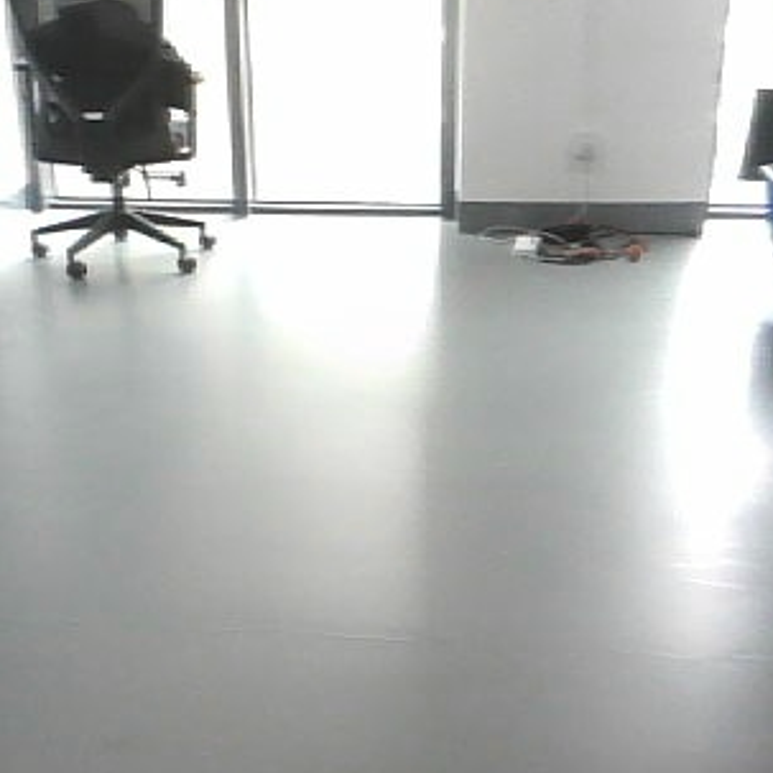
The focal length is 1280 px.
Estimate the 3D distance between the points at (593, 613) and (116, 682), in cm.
74.8
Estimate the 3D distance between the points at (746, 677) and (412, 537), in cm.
68.9
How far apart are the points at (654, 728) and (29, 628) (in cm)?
98.0
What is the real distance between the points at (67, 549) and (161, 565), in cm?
18.8
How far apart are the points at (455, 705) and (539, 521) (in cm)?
71.7
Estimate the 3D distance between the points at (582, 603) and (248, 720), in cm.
60.3
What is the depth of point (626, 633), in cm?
195.6
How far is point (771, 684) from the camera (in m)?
1.823
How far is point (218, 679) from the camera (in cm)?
188.3
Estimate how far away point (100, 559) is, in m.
2.279
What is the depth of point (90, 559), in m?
2.277
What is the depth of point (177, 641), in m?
1.959
